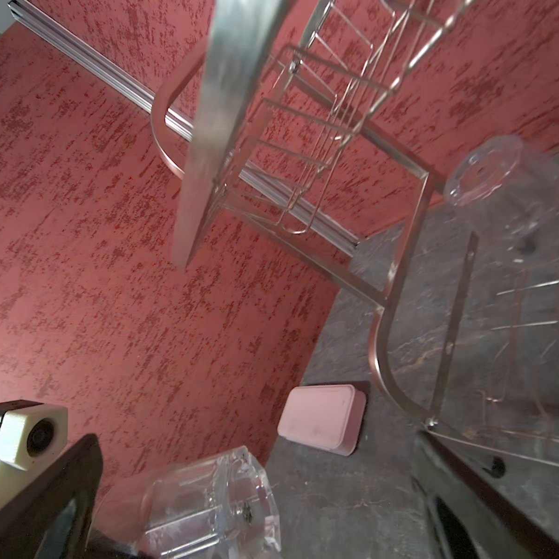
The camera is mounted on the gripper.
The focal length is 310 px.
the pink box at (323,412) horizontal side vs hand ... Right.
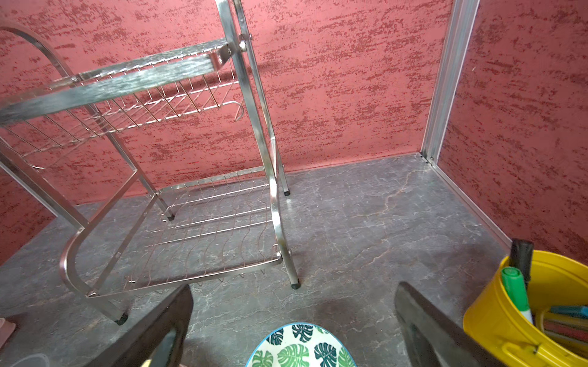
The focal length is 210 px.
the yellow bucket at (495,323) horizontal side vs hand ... Right.
